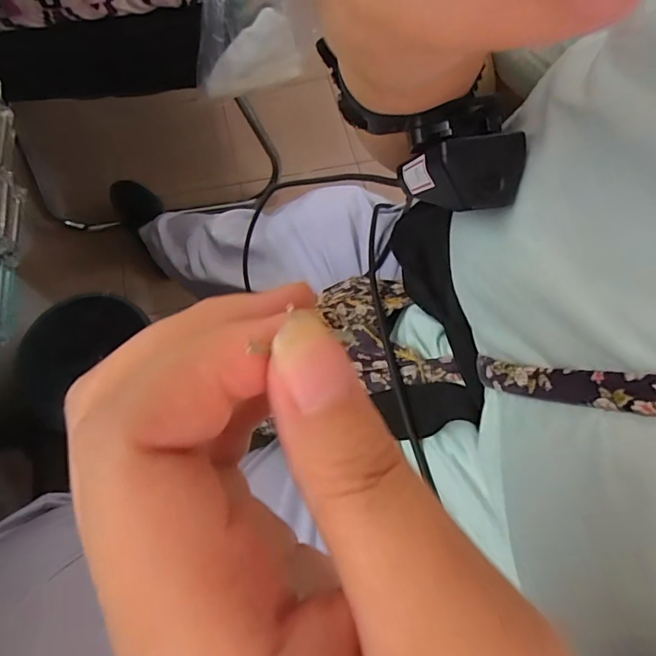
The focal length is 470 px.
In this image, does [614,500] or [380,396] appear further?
[380,396]

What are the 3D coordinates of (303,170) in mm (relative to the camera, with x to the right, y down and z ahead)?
(-65, -385, 1108)

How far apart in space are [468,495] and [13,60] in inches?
31.14

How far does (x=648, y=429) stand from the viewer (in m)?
0.17

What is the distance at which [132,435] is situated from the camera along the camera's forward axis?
6.9 cm

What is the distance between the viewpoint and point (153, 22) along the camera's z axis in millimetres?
618

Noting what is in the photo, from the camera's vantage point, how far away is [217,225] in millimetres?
598

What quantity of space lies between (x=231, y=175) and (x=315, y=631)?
1.14m

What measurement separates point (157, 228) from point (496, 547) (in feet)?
2.46

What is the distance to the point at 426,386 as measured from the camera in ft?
1.00

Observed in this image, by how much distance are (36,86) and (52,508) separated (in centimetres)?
63.7

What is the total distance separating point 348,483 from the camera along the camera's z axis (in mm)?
76

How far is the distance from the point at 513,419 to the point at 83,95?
2.630ft

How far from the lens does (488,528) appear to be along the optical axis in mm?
266

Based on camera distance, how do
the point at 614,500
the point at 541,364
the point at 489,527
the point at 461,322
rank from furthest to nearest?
the point at 461,322 → the point at 489,527 → the point at 541,364 → the point at 614,500

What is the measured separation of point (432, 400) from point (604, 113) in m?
0.18

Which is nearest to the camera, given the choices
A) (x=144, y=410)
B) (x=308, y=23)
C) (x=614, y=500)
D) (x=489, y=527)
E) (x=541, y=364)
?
(x=144, y=410)

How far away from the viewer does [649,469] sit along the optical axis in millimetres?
165

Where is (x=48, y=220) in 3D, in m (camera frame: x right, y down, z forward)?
(-0.604, -0.232, 0.927)

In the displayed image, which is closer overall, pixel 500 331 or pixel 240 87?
pixel 500 331

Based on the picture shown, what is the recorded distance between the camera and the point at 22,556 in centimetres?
33.9

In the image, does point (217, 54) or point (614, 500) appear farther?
point (217, 54)

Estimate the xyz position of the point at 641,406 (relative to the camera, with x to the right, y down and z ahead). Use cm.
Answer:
(10.1, 2.4, 17.5)
